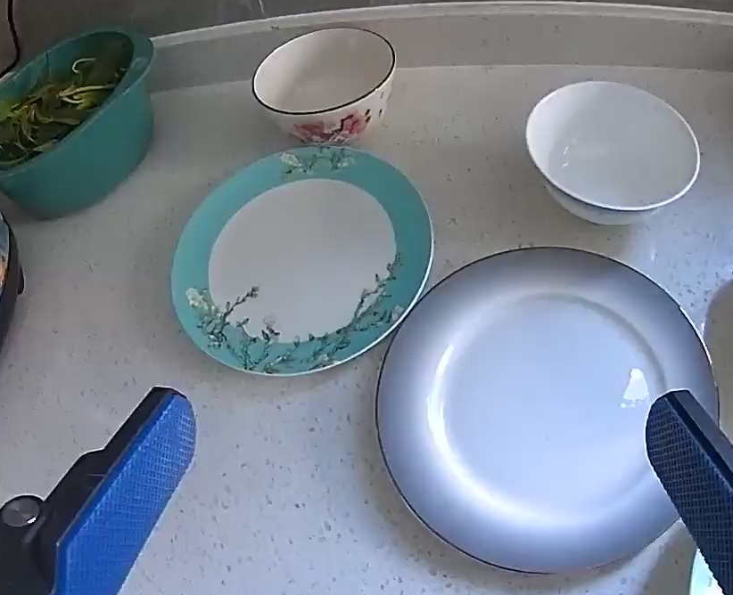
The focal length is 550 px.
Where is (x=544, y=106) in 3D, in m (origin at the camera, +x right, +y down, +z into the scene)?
(0.128, -0.139, 0.374)

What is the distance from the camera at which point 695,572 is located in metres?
0.243

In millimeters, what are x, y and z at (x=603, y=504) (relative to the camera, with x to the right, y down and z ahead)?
(136, 125, 291)

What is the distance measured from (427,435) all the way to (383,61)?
1.058ft

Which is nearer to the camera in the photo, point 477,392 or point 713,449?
point 713,449

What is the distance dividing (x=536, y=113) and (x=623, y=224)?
0.102 meters

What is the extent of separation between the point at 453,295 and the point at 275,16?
0.340 meters

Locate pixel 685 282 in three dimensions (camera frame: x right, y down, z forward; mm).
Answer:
(228, -7, 353)

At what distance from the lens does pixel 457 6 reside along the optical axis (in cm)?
46.5

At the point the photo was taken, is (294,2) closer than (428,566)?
No

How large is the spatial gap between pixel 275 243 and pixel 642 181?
0.931 ft

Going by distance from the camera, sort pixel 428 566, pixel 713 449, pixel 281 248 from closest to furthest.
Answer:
pixel 713 449 < pixel 428 566 < pixel 281 248

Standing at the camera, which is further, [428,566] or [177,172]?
[177,172]

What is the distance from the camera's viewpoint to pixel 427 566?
0.975ft

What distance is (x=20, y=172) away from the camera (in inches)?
15.70

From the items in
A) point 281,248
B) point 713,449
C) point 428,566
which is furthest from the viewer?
point 281,248

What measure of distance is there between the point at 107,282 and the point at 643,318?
0.409 meters

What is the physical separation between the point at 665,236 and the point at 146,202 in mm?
434

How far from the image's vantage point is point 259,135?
48.7 cm

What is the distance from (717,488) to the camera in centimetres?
7.3

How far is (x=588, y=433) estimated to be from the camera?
314mm

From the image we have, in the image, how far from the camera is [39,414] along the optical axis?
38.2cm

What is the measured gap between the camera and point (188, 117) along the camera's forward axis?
1.710ft
